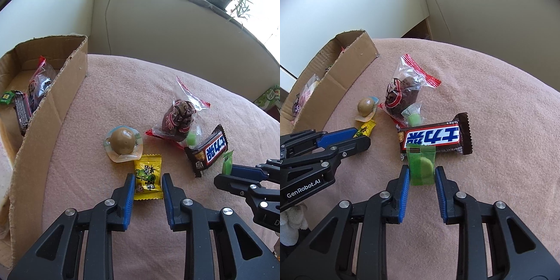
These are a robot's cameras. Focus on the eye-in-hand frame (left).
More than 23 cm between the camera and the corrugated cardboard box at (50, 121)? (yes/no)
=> no
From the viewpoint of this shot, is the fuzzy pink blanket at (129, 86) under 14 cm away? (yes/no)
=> no
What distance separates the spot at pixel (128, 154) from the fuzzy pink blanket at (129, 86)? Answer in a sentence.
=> Measured point to point, the spot at pixel (128, 154) and the fuzzy pink blanket at (129, 86) are 10.1 cm apart.
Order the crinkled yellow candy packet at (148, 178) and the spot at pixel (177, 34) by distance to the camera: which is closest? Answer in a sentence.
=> Between the spot at pixel (177, 34) and the crinkled yellow candy packet at (148, 178), the nearer to the camera turns out to be the crinkled yellow candy packet at (148, 178).
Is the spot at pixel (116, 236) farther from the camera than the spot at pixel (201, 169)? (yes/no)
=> no
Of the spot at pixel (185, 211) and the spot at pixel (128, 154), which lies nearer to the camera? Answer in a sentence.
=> Of the spot at pixel (185, 211) and the spot at pixel (128, 154), the camera is closer to the spot at pixel (185, 211).
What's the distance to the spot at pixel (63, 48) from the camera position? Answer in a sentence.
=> The spot at pixel (63, 48) has a depth from the camera of 13.2 cm.
